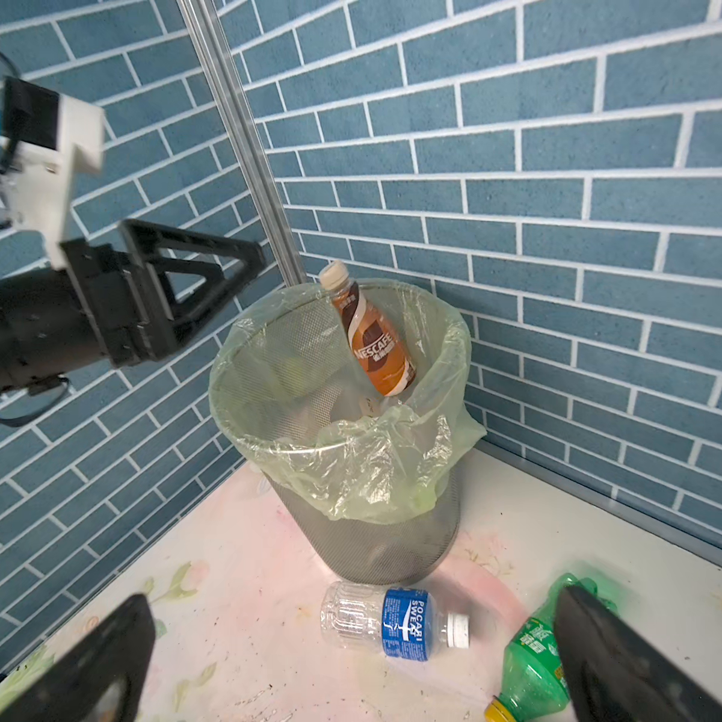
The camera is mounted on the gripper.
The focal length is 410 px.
Within the frame, could more equal-width items be lined up side by side to the left of the green bottle located at (533,656) than to its right? Format: JSON
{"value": "yes"}
Measuring sideways from the green bottle located at (533,656), which edge of the frame, right or left, could a ruler reach in the shortest distance? Format: JSON
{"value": "right"}
